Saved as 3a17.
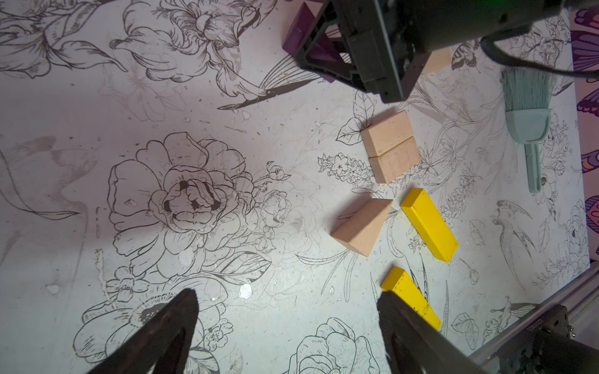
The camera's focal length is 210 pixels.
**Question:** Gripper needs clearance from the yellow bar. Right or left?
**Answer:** Left.

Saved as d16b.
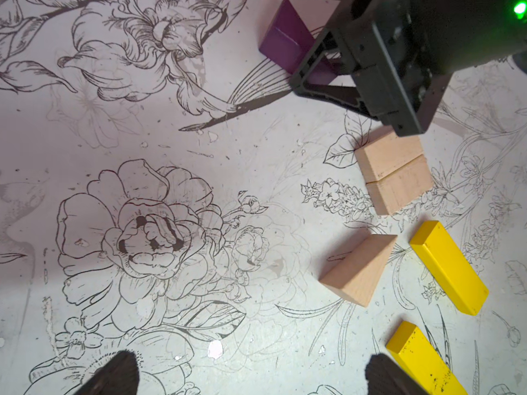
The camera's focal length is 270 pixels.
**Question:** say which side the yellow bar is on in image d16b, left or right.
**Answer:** Right.

